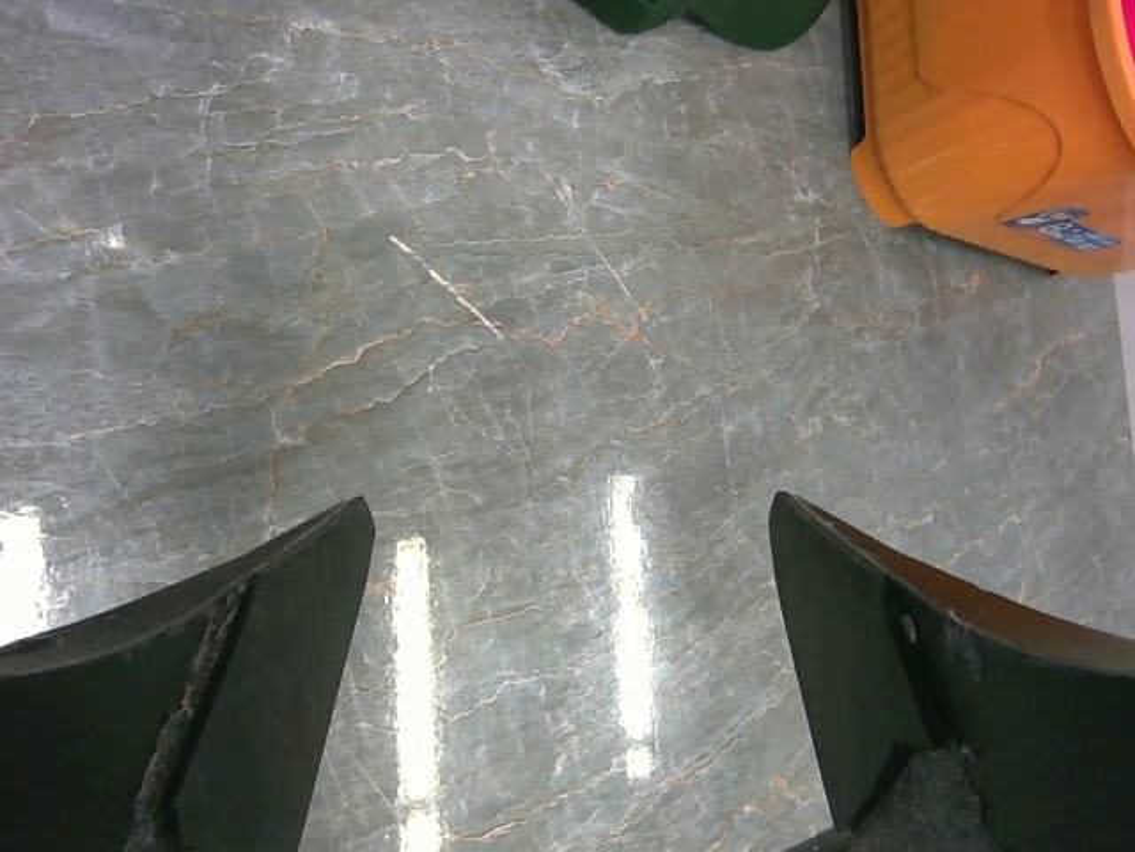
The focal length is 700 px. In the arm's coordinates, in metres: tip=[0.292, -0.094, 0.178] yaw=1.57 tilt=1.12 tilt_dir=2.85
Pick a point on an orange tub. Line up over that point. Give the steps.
Orange tub: pixel (999, 142)
Spot straight below the gripper: (369, 528)
Gap right in the image ≈ 0.330 m
Gap up in the image ≈ 0.223 m
Image right, in the arm's axes = (cos(yaw), sin(yaw)) = (cos(1.57), sin(1.57)) = (0.001, 1.000)
Image up, in the arm's axes = (-sin(yaw), cos(yaw)) = (-1.000, 0.001)
Move = gap right × image right + gap up × image up = 0.330 × (0.001, 1.000) + 0.223 × (-1.000, 0.001) = (-0.223, 0.330) m
Goal = tip + move = (0.292, -0.094) + (-0.223, 0.330) = (0.069, 0.236) m
Distance to move = √((-0.223)² + 0.330²) = 0.398 m
Lined up before the move (within 0.02 m)? 0.398 ≥ 0.02, so no
